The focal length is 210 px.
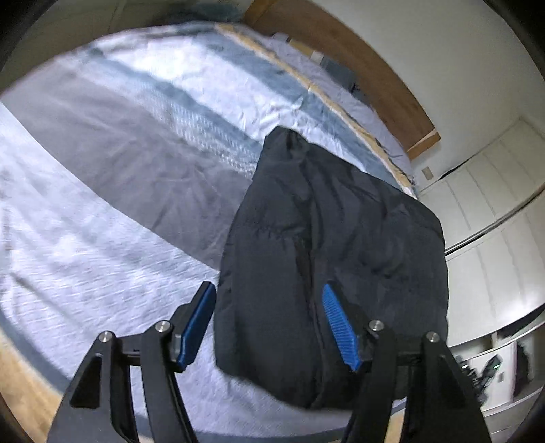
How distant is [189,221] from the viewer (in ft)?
0.729

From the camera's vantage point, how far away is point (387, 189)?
268 mm

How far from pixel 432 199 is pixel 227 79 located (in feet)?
7.224

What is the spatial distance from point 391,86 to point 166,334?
1.817 m

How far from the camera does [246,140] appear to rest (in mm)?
346

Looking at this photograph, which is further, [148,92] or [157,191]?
[148,92]

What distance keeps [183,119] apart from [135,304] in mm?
273

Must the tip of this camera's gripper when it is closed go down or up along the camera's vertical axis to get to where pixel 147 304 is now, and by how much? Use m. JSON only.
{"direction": "down", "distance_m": 0.034}

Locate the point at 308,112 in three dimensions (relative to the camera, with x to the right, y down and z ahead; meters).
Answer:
(0.126, -0.385, 0.611)

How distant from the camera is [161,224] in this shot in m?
0.199

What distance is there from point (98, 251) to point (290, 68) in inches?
44.79

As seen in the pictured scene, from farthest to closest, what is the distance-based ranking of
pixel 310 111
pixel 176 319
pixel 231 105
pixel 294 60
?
pixel 294 60
pixel 310 111
pixel 231 105
pixel 176 319

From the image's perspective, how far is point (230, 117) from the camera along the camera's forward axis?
35.2cm

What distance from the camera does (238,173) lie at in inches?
11.85

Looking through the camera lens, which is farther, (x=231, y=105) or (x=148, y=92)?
(x=231, y=105)

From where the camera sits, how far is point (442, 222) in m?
1.486

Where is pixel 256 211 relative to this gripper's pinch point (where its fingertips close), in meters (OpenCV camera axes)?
(-0.012, -0.049, 0.047)

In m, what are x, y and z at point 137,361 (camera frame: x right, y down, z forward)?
(-0.051, 0.051, 0.056)

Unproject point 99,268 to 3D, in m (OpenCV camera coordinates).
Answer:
(-0.154, 0.035, 0.139)

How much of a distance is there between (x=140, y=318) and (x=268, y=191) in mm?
166

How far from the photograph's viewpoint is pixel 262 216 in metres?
0.175

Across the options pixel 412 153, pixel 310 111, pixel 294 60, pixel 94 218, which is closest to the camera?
pixel 94 218

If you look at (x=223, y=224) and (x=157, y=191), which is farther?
(x=223, y=224)

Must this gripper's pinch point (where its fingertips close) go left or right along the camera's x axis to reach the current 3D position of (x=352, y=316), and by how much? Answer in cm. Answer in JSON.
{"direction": "right", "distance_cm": 3.5}

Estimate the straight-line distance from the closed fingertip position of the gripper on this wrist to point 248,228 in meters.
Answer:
0.055

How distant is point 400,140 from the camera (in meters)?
1.431

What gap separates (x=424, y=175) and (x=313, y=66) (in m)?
1.580
